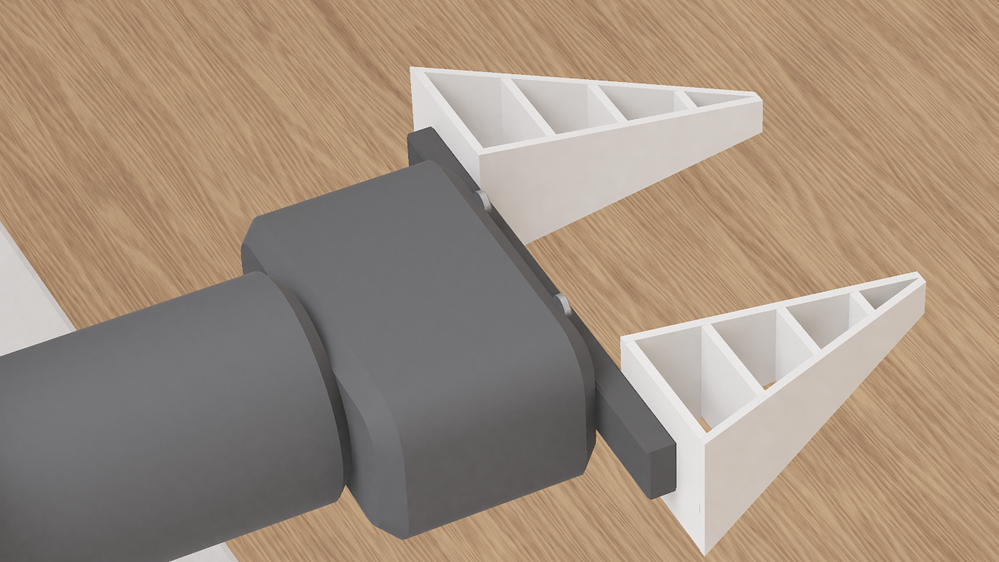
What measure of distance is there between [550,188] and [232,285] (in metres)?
0.08

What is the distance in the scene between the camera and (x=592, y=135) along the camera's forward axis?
67.4 centimetres

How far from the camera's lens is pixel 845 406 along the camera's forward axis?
2.00 m

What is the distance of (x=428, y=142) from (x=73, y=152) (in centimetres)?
151.7

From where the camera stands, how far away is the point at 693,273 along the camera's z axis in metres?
2.08

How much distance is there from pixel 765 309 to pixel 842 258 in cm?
146.0

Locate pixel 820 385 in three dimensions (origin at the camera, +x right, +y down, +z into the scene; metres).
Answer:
(0.058, 0.019, 0.627)

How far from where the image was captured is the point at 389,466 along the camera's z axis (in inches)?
24.05

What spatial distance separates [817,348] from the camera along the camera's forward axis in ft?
2.05

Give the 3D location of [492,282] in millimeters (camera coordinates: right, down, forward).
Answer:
(-1, 0, 629)

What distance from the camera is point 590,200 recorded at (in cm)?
68.4

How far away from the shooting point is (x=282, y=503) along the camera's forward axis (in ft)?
2.04

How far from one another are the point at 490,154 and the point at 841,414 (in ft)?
4.44

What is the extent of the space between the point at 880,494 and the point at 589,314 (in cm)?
21.8

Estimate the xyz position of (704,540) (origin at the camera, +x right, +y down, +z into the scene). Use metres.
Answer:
(0.037, 0.046, 0.615)

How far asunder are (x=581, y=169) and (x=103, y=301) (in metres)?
1.43

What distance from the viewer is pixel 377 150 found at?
7.101 feet

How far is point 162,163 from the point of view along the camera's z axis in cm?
216.5
